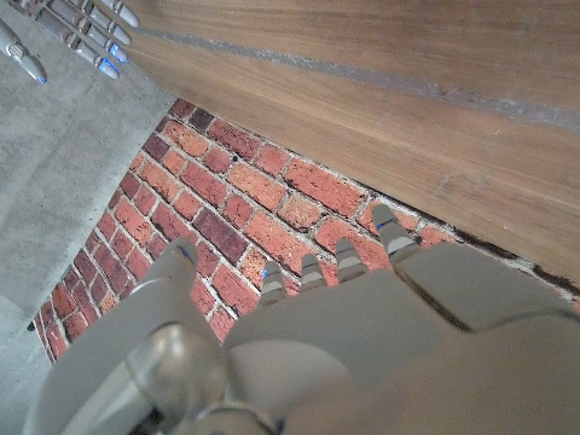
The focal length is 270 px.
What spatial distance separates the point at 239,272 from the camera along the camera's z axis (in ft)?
1.908

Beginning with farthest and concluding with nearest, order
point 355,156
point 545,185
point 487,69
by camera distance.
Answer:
point 355,156
point 545,185
point 487,69

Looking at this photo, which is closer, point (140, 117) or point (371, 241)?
point (371, 241)

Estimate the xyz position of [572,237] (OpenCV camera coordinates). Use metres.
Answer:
(0.290, 0.019, 0.300)

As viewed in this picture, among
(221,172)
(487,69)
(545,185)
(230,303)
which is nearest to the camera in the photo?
(487,69)

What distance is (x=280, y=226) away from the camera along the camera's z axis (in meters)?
0.574

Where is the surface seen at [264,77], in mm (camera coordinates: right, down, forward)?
(-40, -189, 400)

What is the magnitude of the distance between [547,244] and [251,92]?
0.458 metres

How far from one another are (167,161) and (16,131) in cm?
36.6

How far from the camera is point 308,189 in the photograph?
1.880 ft

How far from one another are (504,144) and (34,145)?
99.0cm

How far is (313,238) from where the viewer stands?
1.757 ft

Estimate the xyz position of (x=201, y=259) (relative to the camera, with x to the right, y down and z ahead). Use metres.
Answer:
(-0.217, 0.093, 0.635)

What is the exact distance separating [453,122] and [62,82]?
89.3cm

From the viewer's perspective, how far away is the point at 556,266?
367 mm

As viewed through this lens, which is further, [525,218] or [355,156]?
[355,156]

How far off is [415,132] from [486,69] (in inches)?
4.20

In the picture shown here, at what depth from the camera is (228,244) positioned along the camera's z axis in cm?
61.4

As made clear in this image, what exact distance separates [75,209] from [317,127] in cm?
83.8

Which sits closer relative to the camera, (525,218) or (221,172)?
(525,218)

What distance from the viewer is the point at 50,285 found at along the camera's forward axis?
86.6cm

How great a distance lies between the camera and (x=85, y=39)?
33.5 centimetres

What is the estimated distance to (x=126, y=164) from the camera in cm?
87.0
